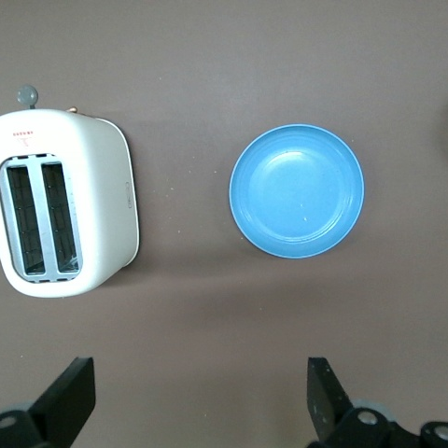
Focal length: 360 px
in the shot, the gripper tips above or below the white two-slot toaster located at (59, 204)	Below
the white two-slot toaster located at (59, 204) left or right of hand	Left
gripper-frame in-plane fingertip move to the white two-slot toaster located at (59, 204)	Left by 19 cm / up by 7 cm
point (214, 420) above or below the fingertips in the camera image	Below
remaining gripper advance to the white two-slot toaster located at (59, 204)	27 cm
